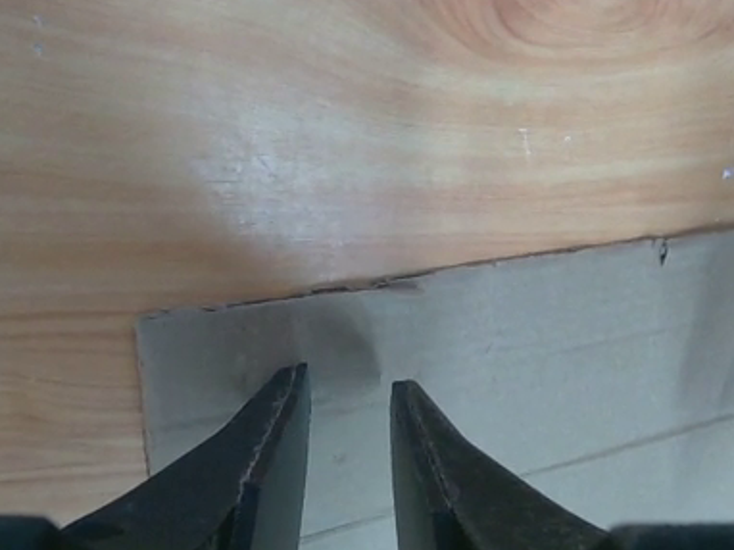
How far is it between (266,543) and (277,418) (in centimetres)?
2.2

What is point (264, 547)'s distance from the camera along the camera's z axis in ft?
0.309

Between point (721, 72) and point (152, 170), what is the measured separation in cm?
13.2

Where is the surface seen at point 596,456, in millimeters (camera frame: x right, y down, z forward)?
(62, 49, 202)

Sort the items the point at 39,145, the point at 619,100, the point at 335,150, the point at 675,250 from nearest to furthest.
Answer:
the point at 39,145
the point at 335,150
the point at 619,100
the point at 675,250

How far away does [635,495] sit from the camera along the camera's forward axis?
215mm

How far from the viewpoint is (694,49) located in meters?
0.172

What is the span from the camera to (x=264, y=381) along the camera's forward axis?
0.152 metres

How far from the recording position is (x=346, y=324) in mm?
156

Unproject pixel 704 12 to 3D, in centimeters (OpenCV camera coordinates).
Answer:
(7.5, -5.8, 16.9)

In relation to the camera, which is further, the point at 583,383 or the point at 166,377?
the point at 583,383

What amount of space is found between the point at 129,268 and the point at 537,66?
0.296 ft

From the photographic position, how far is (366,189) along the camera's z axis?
0.484 ft

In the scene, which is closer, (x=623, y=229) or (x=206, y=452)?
(x=206, y=452)

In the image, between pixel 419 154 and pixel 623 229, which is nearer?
pixel 419 154

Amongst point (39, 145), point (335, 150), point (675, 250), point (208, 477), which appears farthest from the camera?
point (675, 250)

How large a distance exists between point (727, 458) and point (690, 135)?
0.106 metres

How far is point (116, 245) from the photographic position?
13.0cm

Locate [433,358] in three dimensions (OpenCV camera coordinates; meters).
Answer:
(0.015, 0.019, 0.168)

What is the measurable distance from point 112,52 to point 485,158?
0.250 feet

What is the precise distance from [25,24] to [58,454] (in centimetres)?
7.6

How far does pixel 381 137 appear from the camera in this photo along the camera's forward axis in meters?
0.145

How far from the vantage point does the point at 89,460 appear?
14.1 cm
